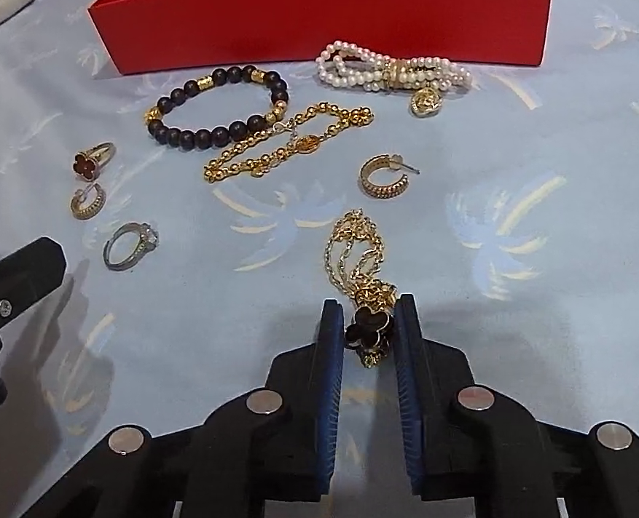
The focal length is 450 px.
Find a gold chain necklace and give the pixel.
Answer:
[356, 253]

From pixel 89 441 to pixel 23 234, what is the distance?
0.367 feet

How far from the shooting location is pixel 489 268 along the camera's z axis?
131 millimetres

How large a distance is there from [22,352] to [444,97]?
20.5 centimetres

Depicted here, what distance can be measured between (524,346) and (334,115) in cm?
12.0

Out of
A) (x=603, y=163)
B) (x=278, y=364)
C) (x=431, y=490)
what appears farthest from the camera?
(x=603, y=163)

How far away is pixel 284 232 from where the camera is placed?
0.154 meters

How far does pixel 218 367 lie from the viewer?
0.132m

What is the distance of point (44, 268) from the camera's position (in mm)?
135

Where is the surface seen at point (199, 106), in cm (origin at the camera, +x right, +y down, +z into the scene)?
(-6.0, -7.3, 20.6)

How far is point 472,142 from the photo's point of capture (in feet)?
0.526

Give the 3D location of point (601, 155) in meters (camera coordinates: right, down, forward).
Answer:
(0.107, -0.038, 0.145)

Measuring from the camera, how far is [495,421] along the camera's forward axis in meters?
0.072

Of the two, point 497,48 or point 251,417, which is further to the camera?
point 497,48

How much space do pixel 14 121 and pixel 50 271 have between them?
0.188 m

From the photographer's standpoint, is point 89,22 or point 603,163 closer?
point 603,163

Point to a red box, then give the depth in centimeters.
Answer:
[336, 35], 19.1 centimeters

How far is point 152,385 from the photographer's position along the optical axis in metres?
0.133

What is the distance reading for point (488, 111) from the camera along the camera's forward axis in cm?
16.8
